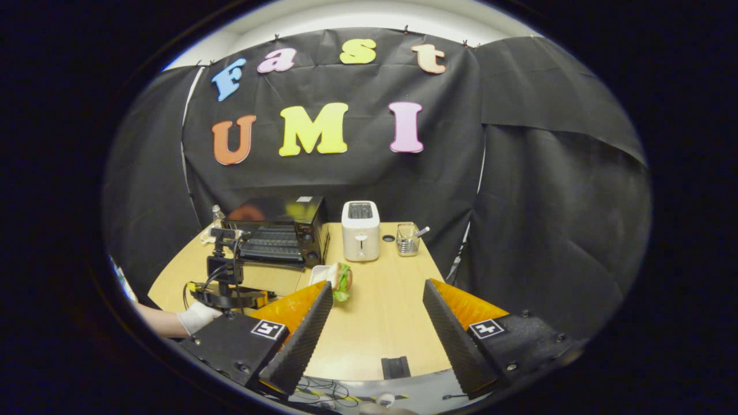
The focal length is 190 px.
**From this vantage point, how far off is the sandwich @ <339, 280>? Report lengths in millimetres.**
Roughly 407 mm from the viewpoint.

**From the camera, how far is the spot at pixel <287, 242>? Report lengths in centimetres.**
About 65.0 cm from the camera.

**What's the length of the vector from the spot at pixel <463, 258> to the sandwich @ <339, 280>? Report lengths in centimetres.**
It comes to 100.7 cm.

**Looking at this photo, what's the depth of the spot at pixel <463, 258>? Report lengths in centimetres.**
The depth is 110.5 cm.

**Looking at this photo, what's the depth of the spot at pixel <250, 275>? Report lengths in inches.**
I'd say 20.2 in.

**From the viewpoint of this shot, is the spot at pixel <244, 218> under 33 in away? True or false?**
true

